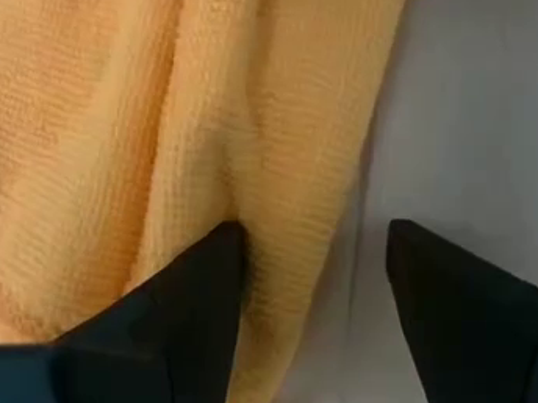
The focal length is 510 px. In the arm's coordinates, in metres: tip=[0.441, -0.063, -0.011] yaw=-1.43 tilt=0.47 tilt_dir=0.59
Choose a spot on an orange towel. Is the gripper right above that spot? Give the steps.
Orange towel: at (75, 47)
Going straight down, the gripper lands at: (312, 244)
Gap right in the image ≈ -0.053 m
Gap up in the image ≈ 0.044 m
Image right, in the arm's axes = (cos(yaw), sin(yaw)) = (cos(-1.43), sin(-1.43)) = (0.140, -0.990)
Image up, in the arm's axes = (-sin(yaw), cos(yaw)) = (0.990, 0.140)
Move = gap right × image right + gap up × image up = -0.053 × (0.140, -0.990) + 0.044 × (0.990, 0.140) = (0.036, 0.059) m
Target = tip + move = (0.441, -0.063) + (0.036, 0.059) = (0.477, -0.004) m
Distance to move = √(0.036² + 0.059²) = 0.069 m
Lined up (within 0.02 m)? 0.069 ≥ 0.02, so no
